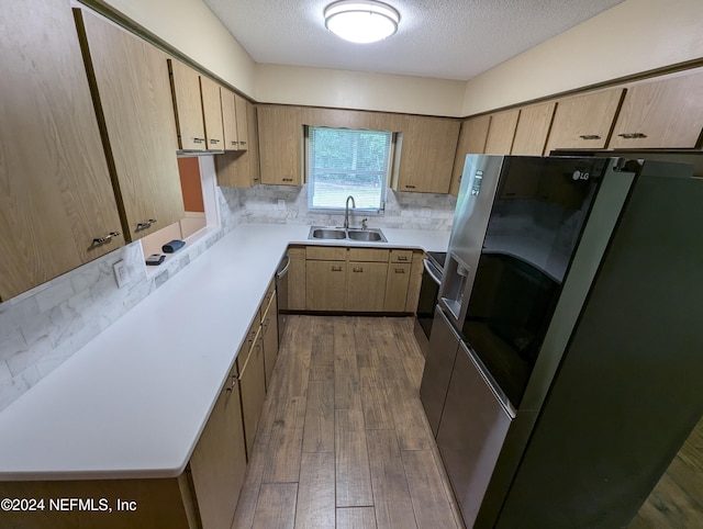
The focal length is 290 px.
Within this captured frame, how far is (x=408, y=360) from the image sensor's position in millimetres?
2666

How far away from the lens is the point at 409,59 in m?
2.44

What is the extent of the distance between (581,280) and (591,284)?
37 millimetres

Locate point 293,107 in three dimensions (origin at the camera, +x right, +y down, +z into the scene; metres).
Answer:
(-0.57, -1.56, 2.86)

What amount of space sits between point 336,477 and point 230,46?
295cm

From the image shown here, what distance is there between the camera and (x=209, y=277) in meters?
1.96

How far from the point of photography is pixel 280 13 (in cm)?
176

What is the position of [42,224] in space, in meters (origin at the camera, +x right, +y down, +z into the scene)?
(-0.80, -0.10, 0.74)

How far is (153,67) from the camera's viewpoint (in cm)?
118

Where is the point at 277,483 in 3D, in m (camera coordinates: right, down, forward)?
(-0.41, 1.22, 1.61)

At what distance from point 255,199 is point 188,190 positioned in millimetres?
785

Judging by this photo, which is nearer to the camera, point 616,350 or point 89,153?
point 89,153

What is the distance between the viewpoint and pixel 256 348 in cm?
172

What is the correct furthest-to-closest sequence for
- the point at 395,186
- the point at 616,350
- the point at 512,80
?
the point at 395,186, the point at 512,80, the point at 616,350

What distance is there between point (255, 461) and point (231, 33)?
2890 millimetres

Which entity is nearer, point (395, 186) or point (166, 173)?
point (166, 173)

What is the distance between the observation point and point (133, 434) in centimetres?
88

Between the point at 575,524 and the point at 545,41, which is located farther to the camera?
the point at 545,41

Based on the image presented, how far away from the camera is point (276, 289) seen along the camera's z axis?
2.33 m

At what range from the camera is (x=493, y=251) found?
4.34 feet

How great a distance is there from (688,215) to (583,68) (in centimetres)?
125

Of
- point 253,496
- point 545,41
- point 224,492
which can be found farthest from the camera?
point 545,41

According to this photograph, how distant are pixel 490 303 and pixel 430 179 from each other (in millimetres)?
2126
